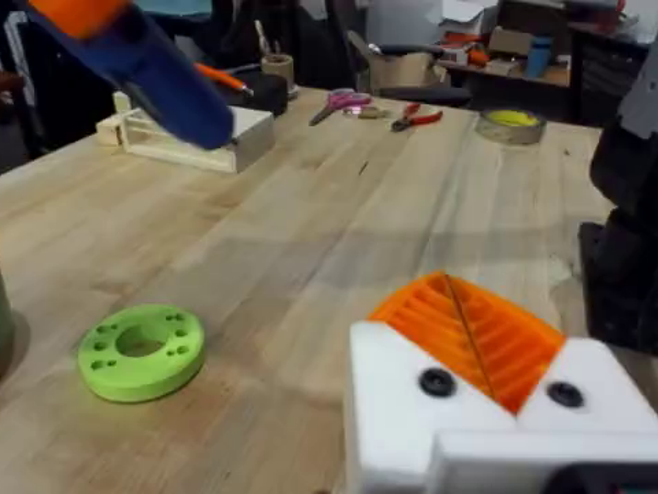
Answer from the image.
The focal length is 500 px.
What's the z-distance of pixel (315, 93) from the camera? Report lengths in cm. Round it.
99 centimeters
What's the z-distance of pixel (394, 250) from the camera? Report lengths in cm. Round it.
52 centimeters
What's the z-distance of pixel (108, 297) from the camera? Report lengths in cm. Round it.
44 centimeters
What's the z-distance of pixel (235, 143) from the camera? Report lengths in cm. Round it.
65 centimeters
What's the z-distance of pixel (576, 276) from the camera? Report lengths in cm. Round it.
49 centimeters
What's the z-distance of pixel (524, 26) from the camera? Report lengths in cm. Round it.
189 centimeters
